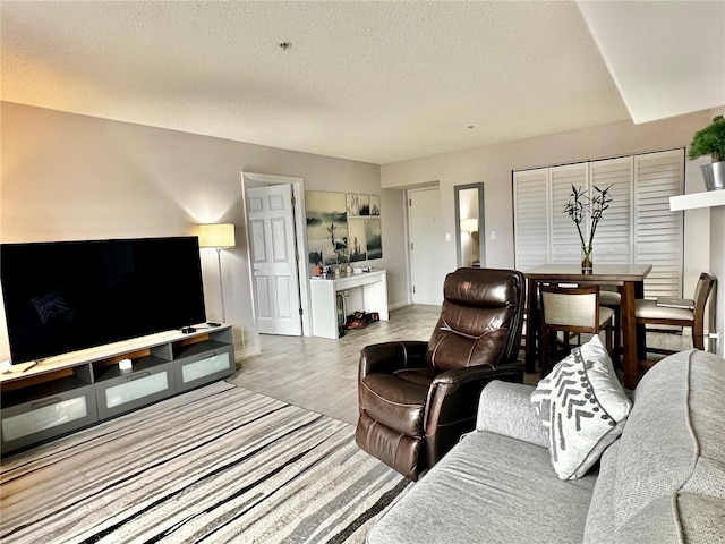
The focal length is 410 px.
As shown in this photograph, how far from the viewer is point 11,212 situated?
114 inches

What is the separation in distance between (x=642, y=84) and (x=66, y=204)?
13.1 feet

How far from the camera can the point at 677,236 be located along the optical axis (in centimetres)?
443

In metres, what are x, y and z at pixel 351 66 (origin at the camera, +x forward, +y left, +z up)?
(2.65, 0.07, 1.34)

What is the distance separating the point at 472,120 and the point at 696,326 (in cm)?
265

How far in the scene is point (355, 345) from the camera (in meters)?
4.78

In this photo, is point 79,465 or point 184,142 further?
point 184,142

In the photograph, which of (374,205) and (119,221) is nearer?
(119,221)

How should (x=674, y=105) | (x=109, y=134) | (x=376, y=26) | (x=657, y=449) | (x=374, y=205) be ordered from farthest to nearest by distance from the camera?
(x=374, y=205) > (x=109, y=134) > (x=674, y=105) > (x=376, y=26) > (x=657, y=449)

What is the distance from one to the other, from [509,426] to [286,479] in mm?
1218

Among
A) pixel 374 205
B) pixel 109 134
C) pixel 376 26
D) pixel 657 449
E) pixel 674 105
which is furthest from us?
pixel 374 205

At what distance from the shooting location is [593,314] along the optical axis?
9.55ft

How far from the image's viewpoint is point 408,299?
7086mm

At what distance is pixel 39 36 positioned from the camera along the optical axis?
2082 millimetres

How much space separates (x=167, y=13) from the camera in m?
1.95

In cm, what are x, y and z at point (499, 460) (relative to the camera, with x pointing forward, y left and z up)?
(148, -50, -69)

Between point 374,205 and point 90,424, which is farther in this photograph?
point 374,205

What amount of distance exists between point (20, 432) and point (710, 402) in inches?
140

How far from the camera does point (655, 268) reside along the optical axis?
4570mm

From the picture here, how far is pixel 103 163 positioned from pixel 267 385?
2.32 metres

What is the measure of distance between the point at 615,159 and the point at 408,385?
4.13m

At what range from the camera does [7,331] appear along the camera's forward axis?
2.77m

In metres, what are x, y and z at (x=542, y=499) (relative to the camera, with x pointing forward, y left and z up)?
(1.26, -0.56, -0.71)
